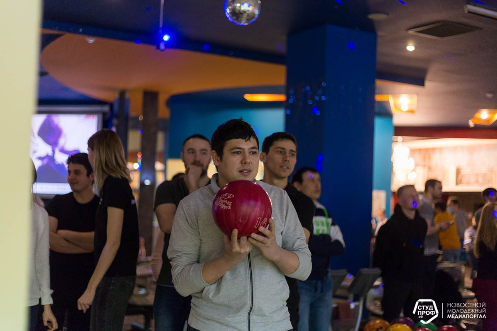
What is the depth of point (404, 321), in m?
3.949
